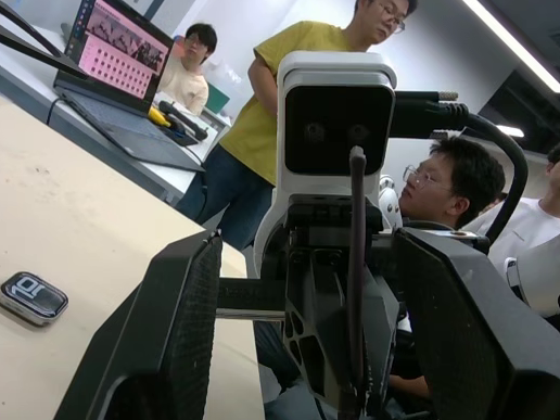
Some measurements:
From the lens, the laptop near x=119, y=45 is about 97.1 cm away.
Pixel x=32, y=280 sits 29.4 cm from the camera.
Along the optical axis, pixel x=433, y=152 is offset behind pixel x=251, y=297 by 94.9 cm.
The laptop near x=119, y=45 and pixel x=251, y=297 are 96.2 cm apart.
The picture puts pixel x=52, y=158 at a depth of 50.9 cm.
